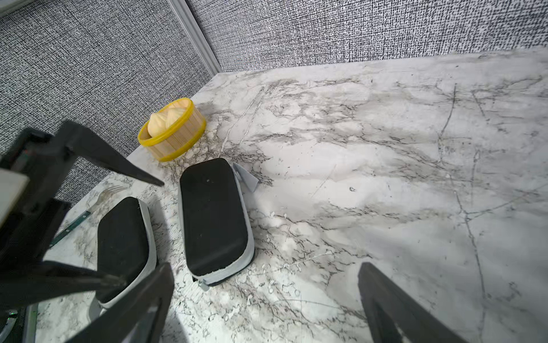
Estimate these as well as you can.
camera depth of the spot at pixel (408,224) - 20 cm.
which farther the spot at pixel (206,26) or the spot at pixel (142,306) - The spot at pixel (206,26).
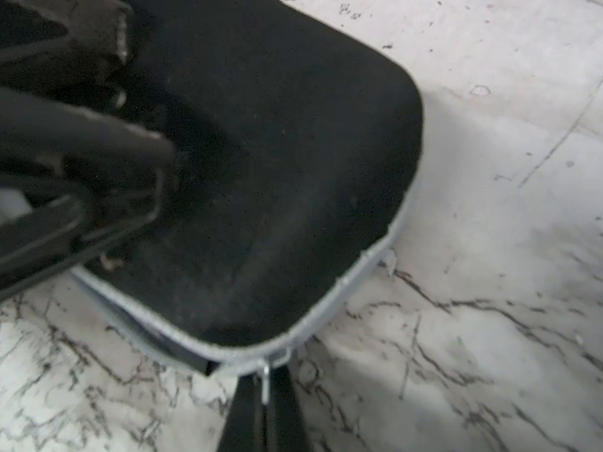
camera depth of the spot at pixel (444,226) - 12 cm.
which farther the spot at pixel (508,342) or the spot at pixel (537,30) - The spot at pixel (537,30).
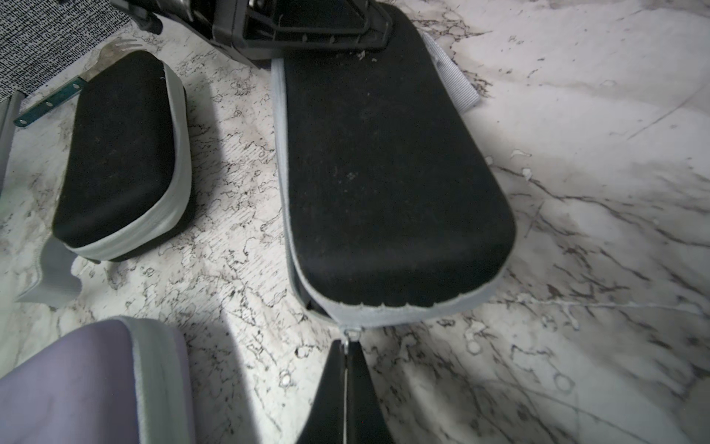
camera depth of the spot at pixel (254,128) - 20 cm.
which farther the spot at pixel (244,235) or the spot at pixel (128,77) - The spot at pixel (128,77).
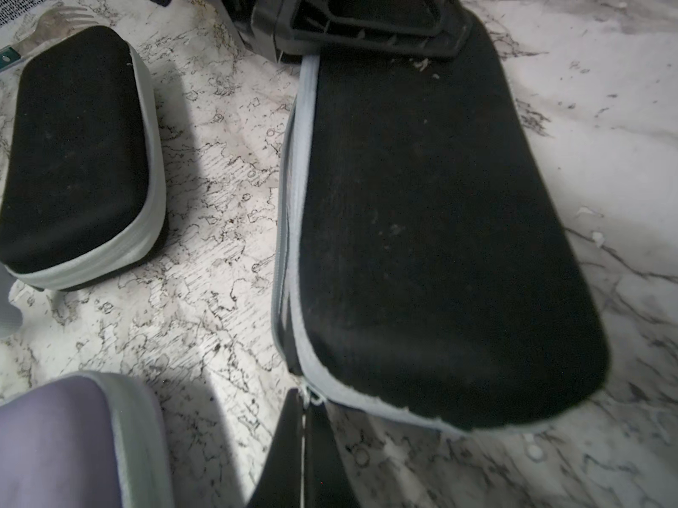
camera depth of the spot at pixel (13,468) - 7 cm.
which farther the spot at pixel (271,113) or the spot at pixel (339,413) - The spot at pixel (271,113).
